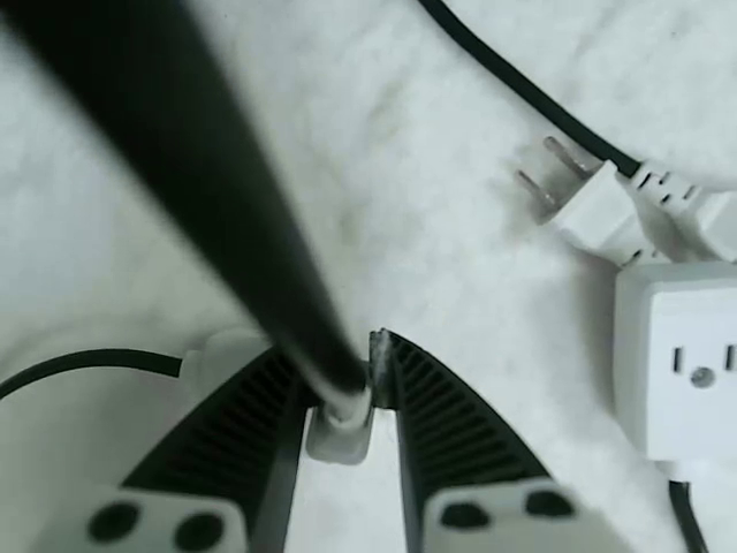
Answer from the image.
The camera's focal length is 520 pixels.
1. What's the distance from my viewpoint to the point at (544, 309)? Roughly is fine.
15 centimetres
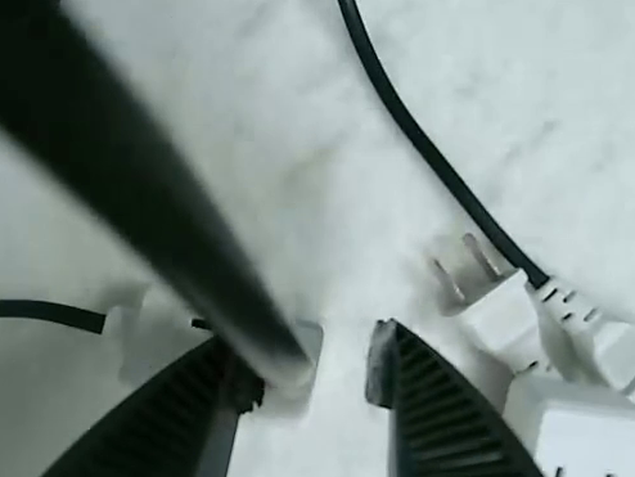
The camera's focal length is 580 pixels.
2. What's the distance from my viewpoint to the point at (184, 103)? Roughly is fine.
17 centimetres
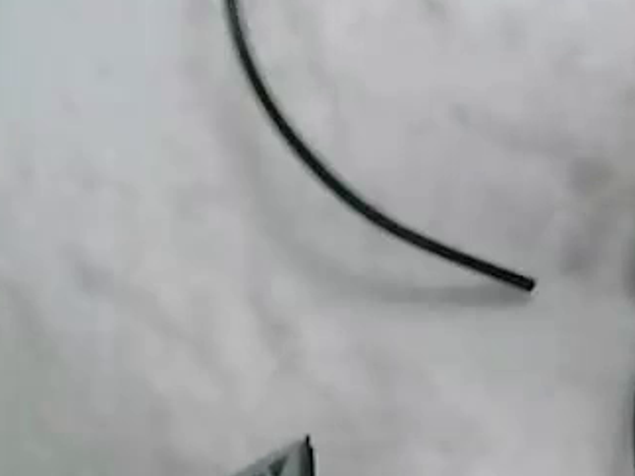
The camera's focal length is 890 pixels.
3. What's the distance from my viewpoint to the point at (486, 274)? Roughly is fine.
19 centimetres
